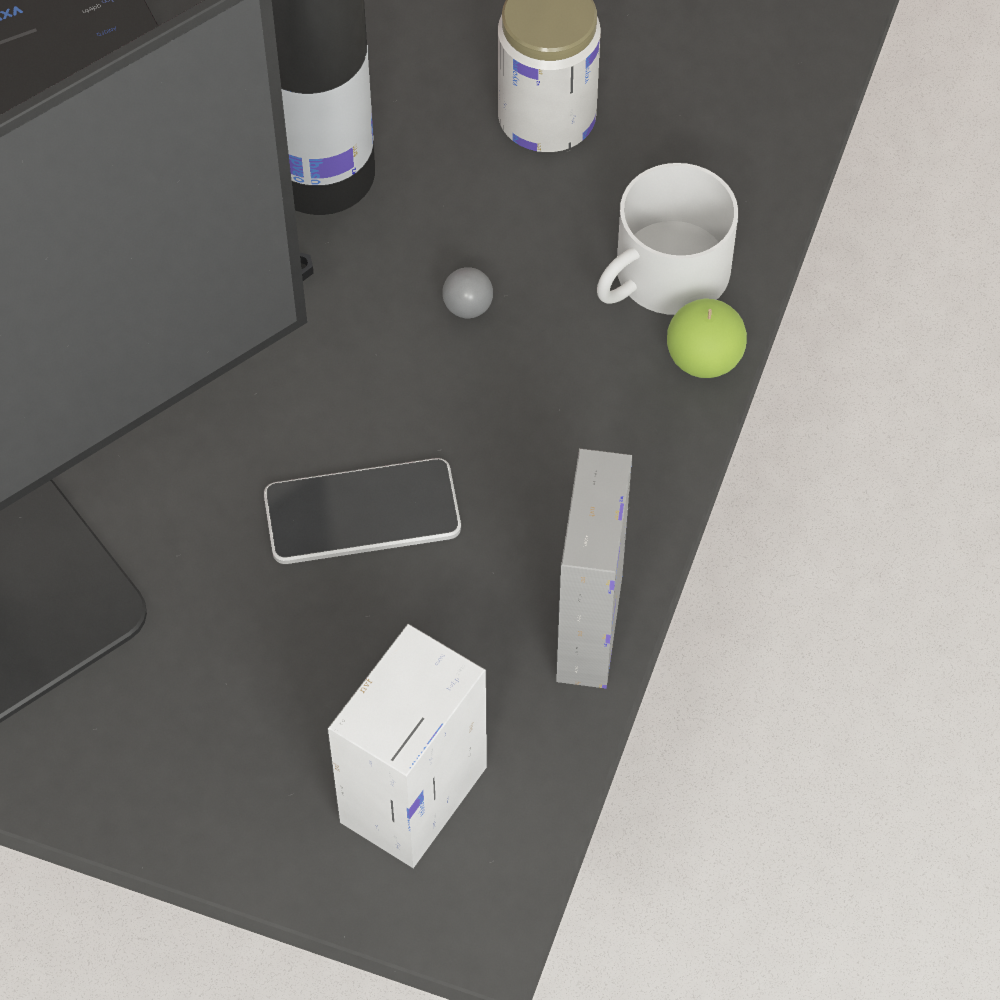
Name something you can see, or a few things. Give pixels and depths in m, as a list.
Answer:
- box (410, 745): 1.769 m
- ball (467, 292): 2.096 m

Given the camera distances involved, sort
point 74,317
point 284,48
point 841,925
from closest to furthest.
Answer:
point 74,317 < point 284,48 < point 841,925

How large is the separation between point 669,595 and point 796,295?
1.132m

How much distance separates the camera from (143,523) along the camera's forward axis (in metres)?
2.034

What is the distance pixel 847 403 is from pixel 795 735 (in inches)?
16.29

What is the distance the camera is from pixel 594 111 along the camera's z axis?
2.199 meters

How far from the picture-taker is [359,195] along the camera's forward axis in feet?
7.147

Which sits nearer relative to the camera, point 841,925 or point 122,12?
point 122,12

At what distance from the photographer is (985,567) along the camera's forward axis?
289.7 cm

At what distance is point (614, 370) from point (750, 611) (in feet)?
2.682

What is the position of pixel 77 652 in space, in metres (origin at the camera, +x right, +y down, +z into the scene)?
(-0.308, 0.111, 1.969)

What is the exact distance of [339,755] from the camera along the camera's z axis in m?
1.804

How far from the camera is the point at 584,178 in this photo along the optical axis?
7.204 feet

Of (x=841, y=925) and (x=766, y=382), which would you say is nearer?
(x=841, y=925)

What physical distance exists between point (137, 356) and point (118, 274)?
0.328 feet

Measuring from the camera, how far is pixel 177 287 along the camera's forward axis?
1836 millimetres

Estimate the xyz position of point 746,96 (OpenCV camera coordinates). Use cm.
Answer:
(20.4, -33.5, 223.8)

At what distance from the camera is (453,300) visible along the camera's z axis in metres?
2.101
